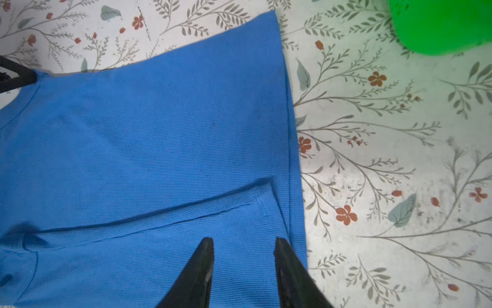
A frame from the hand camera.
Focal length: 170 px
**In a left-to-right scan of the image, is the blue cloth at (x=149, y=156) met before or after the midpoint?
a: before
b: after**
a

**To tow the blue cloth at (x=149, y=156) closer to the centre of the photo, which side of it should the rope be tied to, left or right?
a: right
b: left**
a

